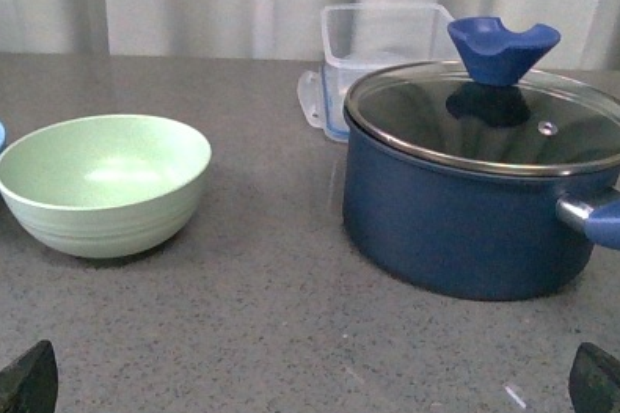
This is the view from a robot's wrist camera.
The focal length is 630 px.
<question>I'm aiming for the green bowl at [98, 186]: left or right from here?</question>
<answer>Left.</answer>
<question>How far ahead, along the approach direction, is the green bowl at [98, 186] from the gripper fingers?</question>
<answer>0.325 meters.</answer>
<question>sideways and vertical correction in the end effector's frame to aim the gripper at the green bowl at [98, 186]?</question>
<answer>Left 0.119 meters; down 0.136 meters.</answer>
